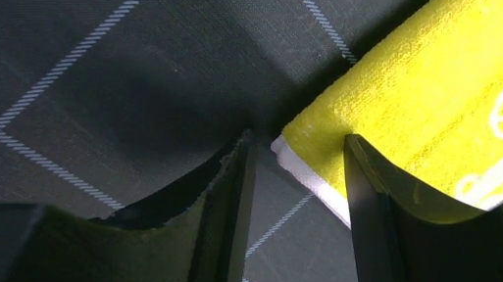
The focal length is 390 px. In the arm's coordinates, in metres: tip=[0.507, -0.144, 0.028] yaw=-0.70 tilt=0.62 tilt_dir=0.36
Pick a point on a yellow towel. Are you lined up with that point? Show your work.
Yellow towel: at (488, 97)
Where the gripper would land if lowered straight down: (299, 139)
Error right in the picture: about 0.096 m
Error up in the picture: about 0.004 m
Picture right, in the arm's axes = (cos(yaw), sin(yaw)) = (cos(-0.70), sin(-0.70)) = (0.765, -0.644)
Picture up, in the arm's axes = (-sin(yaw), cos(yaw)) = (0.644, 0.765)
Move = error right * picture right + error up * picture up = 0.096 * (0.765, -0.644) + 0.004 * (0.644, 0.765) = (0.076, -0.059) m
New position = tip + move = (0.507, -0.144) + (0.076, -0.059) = (0.583, -0.203) m
Length of the move = sqrt(0.076^2 + (-0.059)^2) = 0.096 m
Lined up (within 0.02 m)? 0.096 >= 0.02, so no
